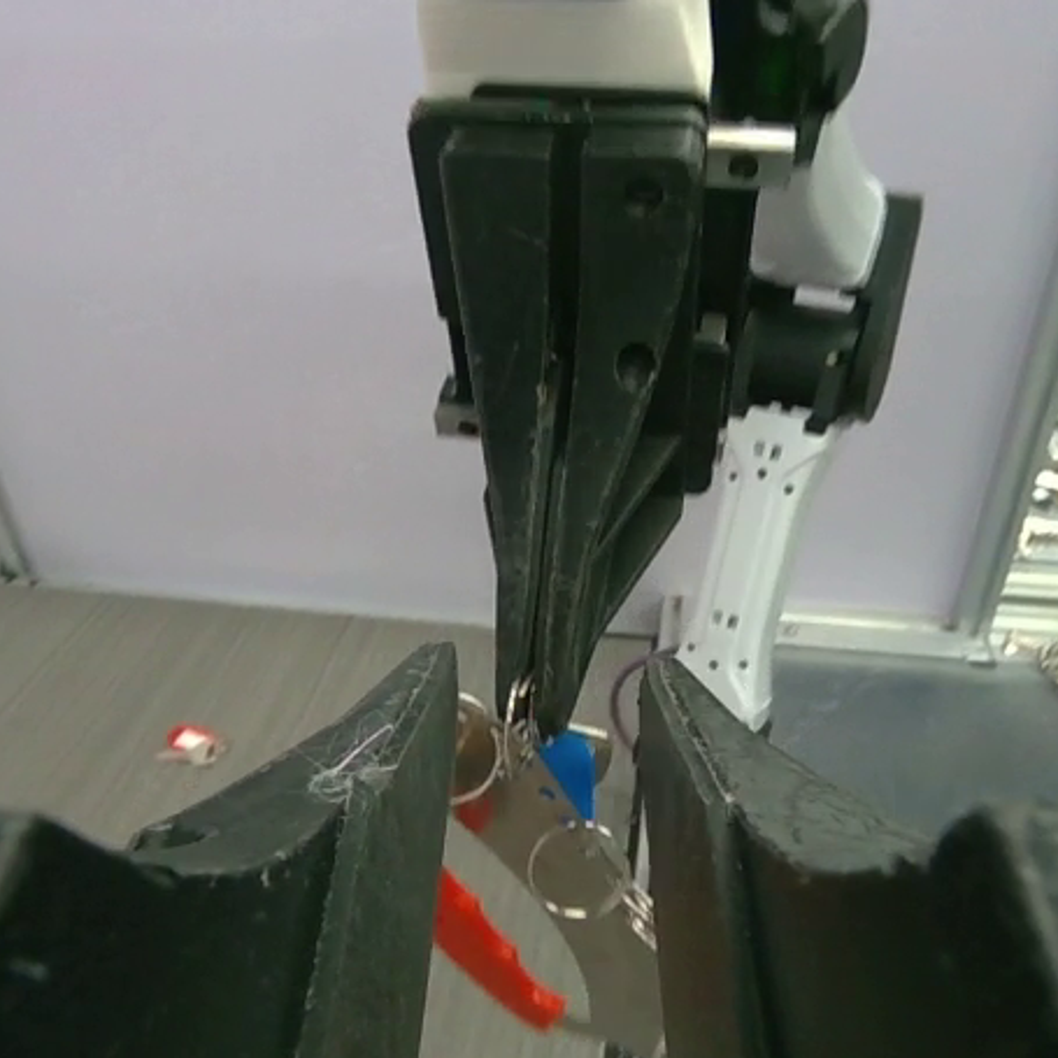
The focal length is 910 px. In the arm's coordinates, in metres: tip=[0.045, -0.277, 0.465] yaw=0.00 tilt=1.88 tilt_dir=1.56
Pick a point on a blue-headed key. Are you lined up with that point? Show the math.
Blue-headed key: at (570, 768)
Where the gripper would land if lowered vertically: below the image
Error right in the image ≈ 0.004 m
Error up in the image ≈ 0.025 m
Image right, in the arm's axes = (cos(yaw), sin(yaw)) = (cos(0.00), sin(0.00)) = (1.000, 0.000)
Image up, in the arm's axes = (-sin(yaw), cos(yaw)) = (0.000, 1.000)
Move = error right × image right + error up × image up = 0.004 × (1.000, 0.000) + 0.025 × (0.000, 1.000) = (0.004, 0.025) m
Goal = tip + move = (0.045, -0.277) + (0.004, 0.025) = (0.049, -0.252) m
Length of the move = √(0.004² + 0.025²) = 0.025 m
Lined up (within 0.02 m)? 0.025 ≥ 0.02, so no
